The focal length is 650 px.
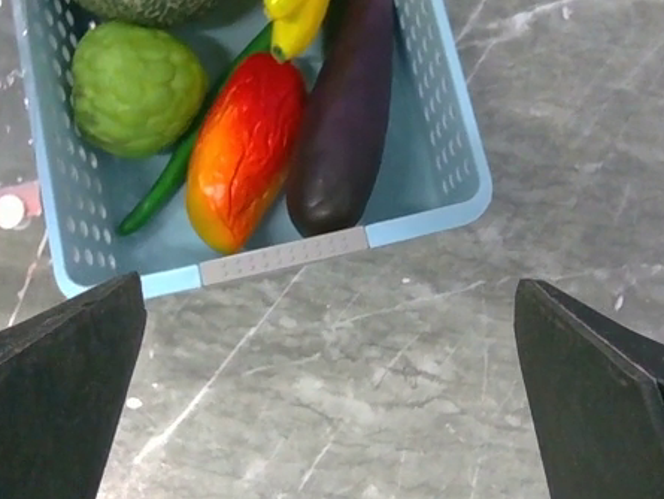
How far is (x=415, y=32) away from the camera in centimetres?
36.0

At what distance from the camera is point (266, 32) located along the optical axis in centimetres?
38.3

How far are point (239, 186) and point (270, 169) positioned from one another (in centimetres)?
1.9

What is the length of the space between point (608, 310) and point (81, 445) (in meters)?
0.34

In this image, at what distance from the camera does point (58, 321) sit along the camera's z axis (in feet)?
0.37

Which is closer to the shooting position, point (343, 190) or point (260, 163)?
point (343, 190)

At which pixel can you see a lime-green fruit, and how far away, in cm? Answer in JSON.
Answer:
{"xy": [133, 87], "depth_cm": 32.5}

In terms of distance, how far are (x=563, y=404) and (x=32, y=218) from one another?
1.166 feet

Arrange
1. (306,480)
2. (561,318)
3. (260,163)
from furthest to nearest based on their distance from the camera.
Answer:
(306,480), (260,163), (561,318)

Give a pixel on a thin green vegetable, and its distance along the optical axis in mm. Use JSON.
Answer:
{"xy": [173, 174], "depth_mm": 375}

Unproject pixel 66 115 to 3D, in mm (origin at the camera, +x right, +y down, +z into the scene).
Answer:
(-140, -71, 343)

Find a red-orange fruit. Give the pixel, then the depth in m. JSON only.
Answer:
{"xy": [243, 145], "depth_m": 0.346}

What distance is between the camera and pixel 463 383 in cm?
38.1

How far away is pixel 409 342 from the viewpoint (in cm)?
38.4

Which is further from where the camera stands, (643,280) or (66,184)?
(643,280)

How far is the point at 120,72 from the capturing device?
1.060 feet

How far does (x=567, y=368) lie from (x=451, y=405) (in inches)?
10.96

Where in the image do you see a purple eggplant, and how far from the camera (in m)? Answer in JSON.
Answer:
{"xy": [348, 108], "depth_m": 0.336}

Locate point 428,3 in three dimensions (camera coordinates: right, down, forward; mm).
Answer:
(50, -126, 323)

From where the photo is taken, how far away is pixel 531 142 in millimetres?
397

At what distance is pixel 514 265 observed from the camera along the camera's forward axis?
38.9cm
